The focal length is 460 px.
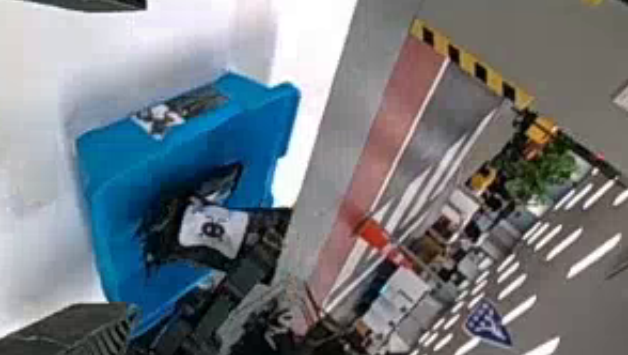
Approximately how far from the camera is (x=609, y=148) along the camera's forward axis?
227.6 cm

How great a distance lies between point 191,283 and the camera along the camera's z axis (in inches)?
24.90

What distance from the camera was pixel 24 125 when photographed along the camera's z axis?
35.4 cm

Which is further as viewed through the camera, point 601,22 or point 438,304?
point 438,304

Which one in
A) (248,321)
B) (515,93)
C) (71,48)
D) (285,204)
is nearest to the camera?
(71,48)

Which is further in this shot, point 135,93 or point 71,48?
point 135,93

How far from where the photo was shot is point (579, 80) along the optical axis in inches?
87.36

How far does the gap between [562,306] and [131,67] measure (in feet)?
21.27

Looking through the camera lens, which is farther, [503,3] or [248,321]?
[248,321]

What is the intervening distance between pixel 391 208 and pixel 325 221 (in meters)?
1.87

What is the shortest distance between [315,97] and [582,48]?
1.97 metres

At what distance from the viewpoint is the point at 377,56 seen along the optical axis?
105.09 inches

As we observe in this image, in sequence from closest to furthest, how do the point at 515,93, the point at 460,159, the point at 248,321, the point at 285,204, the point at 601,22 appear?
the point at 285,204 < the point at 601,22 < the point at 515,93 < the point at 248,321 < the point at 460,159

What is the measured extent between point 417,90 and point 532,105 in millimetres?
1254

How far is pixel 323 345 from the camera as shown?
4.41 meters

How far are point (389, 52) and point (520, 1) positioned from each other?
29.98 inches

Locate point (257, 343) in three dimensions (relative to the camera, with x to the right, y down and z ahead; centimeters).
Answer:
(-55.0, 161.1, 446.6)

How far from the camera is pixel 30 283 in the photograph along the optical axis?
18.57 inches

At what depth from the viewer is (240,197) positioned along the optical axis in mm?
638

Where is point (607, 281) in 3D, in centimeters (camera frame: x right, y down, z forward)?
(335.1, 118.5, 528.6)

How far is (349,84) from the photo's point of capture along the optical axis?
8.677ft

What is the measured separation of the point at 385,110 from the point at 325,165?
2.010 ft

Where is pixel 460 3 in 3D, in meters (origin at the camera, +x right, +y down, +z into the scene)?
(0.770, -0.919, 2.444)
